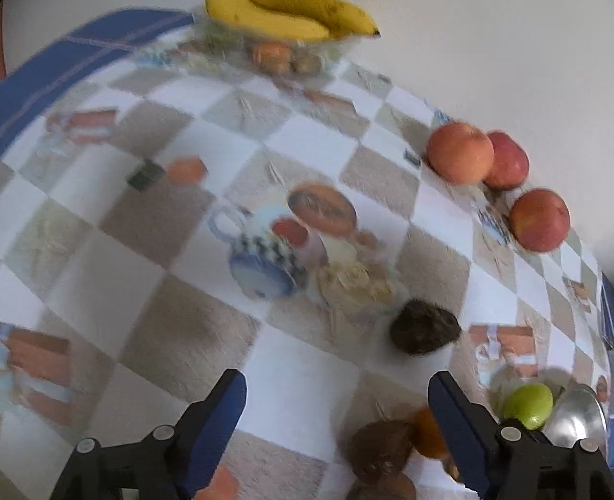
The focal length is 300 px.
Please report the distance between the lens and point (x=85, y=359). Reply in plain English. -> In this image, the depth of point (x=85, y=359) is roughly 0.123 m.
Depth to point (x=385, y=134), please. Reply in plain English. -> In camera coordinates, point (x=385, y=134) has a depth of 0.286 m.
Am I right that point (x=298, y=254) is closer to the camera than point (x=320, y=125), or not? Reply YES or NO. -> YES
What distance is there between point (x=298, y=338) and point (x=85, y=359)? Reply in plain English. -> The straight-line distance between point (x=298, y=338) and point (x=85, y=359) is 0.129 m.
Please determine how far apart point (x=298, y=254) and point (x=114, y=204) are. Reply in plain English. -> Point (x=114, y=204) lies at a distance from point (x=298, y=254) of about 0.135 m.
